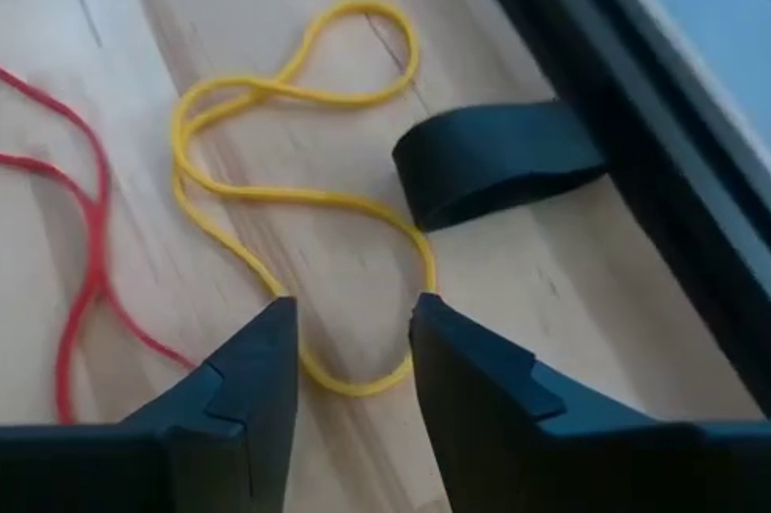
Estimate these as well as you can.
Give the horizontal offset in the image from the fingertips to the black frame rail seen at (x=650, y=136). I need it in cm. 7.0 centimeters right
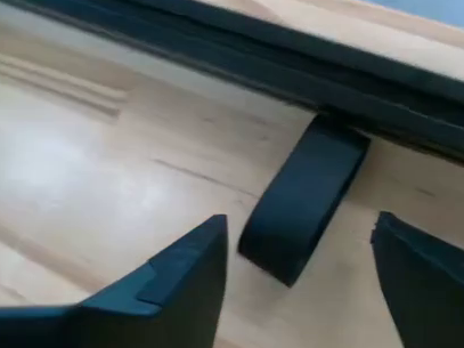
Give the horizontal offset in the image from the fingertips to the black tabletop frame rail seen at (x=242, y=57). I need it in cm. 2.0 centimeters left
